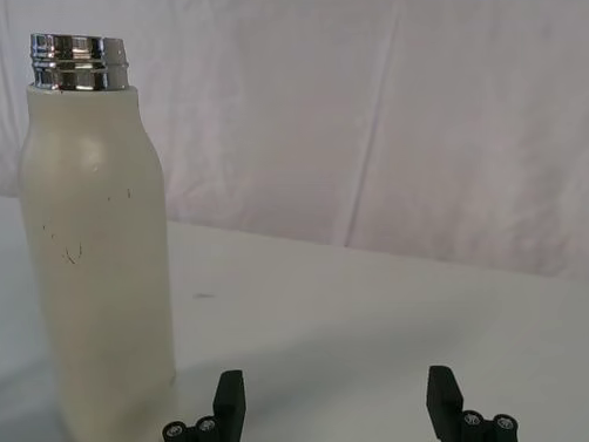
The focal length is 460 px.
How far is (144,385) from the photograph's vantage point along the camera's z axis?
0.26 metres

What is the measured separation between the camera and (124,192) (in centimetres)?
22.5

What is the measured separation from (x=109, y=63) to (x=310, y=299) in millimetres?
295

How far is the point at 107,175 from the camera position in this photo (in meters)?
0.22

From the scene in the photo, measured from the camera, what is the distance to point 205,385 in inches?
12.90

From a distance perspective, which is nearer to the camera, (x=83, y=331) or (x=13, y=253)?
(x=83, y=331)

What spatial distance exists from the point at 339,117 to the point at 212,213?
0.23 m

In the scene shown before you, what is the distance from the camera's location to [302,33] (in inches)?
21.69

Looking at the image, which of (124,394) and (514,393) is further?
(514,393)

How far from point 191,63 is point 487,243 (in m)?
0.44

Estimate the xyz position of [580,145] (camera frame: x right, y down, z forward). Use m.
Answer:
(0.327, -0.086, 0.512)

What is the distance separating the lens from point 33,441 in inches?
10.90

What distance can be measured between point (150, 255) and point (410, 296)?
300 mm

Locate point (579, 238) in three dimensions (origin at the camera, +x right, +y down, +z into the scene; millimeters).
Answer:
(348, 21, 545)

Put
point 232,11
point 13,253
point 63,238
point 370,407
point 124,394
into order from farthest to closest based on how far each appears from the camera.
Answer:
point 232,11
point 13,253
point 370,407
point 124,394
point 63,238

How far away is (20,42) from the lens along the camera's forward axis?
0.66 metres

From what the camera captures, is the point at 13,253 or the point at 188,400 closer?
the point at 188,400

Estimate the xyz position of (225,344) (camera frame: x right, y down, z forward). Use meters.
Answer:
(-0.056, 0.100, 0.376)

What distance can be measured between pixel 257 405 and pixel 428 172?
365 millimetres

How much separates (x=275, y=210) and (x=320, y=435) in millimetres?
382

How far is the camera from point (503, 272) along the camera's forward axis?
526mm

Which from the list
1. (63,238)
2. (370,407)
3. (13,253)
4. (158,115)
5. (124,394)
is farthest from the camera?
(158,115)

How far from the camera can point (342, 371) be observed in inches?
13.70
